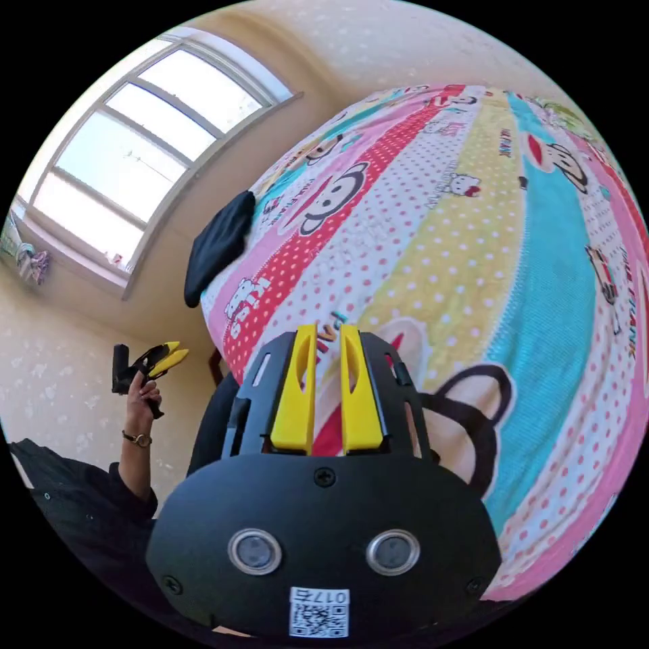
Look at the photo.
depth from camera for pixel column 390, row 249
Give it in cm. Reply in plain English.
The z-distance from the camera to pixel column 390, row 249 is 19.2 centimeters.
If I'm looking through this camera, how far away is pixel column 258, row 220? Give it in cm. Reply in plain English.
From the lens, pixel column 258, row 220 is about 46.4 centimeters away.
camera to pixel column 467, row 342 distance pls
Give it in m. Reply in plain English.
Pixel column 467, row 342 has a depth from the camera of 0.124 meters.
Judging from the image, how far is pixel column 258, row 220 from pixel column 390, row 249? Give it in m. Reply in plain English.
Going straight from pixel column 258, row 220 to pixel column 390, row 249 covers 0.432 meters.
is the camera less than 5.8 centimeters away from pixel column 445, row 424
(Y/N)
N.
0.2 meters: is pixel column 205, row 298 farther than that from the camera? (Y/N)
Y.
